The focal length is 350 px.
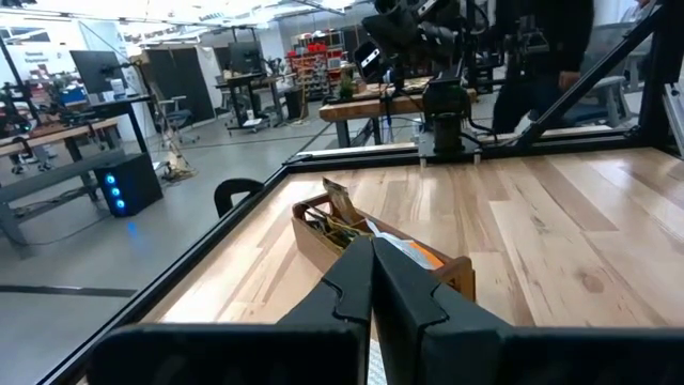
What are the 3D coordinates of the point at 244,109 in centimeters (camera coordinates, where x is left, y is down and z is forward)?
(166.4, -142.9, 575.1)

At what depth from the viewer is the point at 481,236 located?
436mm

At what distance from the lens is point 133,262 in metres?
2.440

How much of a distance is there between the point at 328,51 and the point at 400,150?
187.35 inches

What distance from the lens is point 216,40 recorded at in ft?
17.330

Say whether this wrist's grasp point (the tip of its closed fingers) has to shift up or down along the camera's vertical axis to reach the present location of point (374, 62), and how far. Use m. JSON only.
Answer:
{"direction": "up", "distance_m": 0.238}

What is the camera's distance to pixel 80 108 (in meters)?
3.573

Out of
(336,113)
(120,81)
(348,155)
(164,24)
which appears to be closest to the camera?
(348,155)

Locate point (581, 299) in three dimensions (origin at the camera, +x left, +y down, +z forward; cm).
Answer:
(-21.7, 9.5, 31.3)

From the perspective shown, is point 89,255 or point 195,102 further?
point 195,102

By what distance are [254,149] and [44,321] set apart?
11.061 feet

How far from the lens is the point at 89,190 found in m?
3.448

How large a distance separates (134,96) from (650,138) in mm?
4720

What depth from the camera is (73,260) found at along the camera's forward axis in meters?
2.630

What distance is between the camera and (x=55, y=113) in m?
3.276

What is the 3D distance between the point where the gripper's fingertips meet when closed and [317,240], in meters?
0.294

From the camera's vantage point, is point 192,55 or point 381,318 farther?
point 192,55

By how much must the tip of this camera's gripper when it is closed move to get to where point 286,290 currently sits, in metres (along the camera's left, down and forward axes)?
(0.076, 0.090, 0.288)

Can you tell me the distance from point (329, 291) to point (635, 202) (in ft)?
1.794

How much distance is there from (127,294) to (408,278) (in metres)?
2.440

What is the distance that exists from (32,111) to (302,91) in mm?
3369

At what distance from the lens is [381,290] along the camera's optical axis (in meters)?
0.088

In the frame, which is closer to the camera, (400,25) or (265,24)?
(400,25)

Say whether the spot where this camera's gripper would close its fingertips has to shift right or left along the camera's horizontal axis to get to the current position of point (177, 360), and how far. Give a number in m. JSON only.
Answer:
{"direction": "left", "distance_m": 0.027}

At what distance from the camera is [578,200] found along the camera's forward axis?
1.576 ft

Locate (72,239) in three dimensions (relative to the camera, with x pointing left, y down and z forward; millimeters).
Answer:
(2390, 382, 3008)

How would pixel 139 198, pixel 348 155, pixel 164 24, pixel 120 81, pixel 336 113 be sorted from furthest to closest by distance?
pixel 164 24 → pixel 120 81 → pixel 139 198 → pixel 336 113 → pixel 348 155
